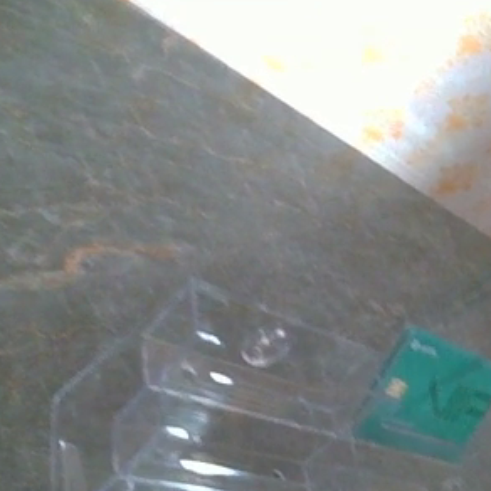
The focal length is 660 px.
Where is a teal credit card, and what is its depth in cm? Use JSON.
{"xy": [432, 392], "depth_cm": 31.2}
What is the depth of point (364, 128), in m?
0.681
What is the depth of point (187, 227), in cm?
41.3
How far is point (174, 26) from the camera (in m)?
0.546
